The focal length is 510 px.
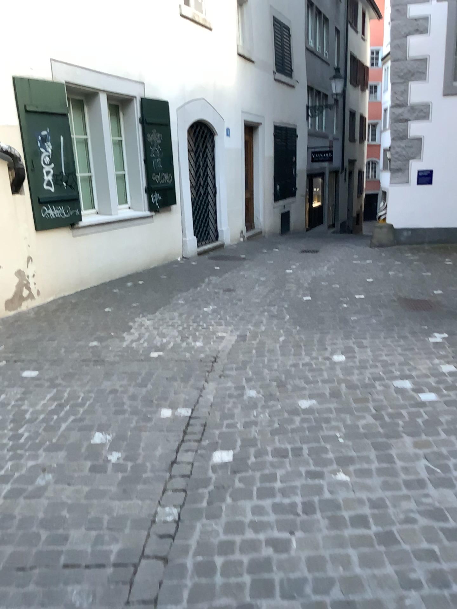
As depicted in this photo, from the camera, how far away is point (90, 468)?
2521 millimetres

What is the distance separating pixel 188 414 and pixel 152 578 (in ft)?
4.37

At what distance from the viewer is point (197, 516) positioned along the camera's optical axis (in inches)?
83.9

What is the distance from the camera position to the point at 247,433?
281 centimetres

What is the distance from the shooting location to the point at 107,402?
129 inches

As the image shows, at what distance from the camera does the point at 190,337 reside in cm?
458

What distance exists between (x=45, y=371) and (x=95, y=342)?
690 millimetres

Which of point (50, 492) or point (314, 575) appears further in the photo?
point (50, 492)

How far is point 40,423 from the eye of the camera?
3.00m

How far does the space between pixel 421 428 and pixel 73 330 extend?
10.7 feet

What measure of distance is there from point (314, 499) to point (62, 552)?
1.04 m

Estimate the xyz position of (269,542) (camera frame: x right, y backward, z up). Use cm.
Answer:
(16, -192, -93)

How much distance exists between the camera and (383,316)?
478cm

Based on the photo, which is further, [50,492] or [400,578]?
[50,492]

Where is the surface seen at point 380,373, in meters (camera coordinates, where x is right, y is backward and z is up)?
(1.04, -3.42, -0.51)

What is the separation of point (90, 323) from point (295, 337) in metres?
2.04

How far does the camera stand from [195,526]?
2072mm

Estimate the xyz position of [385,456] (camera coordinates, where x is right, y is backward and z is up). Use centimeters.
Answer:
(76, -242, -76)

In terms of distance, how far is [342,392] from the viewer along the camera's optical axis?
3189 millimetres

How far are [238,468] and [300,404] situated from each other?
0.75m
